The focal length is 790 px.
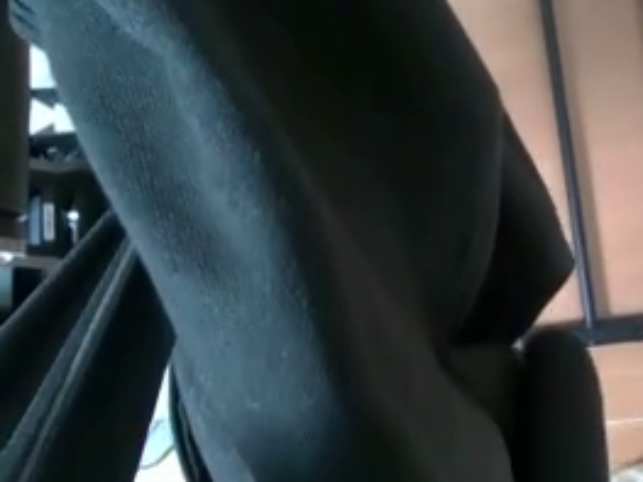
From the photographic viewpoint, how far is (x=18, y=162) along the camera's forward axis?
0.522 m

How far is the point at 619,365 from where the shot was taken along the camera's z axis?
1.159 m

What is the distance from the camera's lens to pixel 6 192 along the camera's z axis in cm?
51.0

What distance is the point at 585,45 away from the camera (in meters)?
1.207
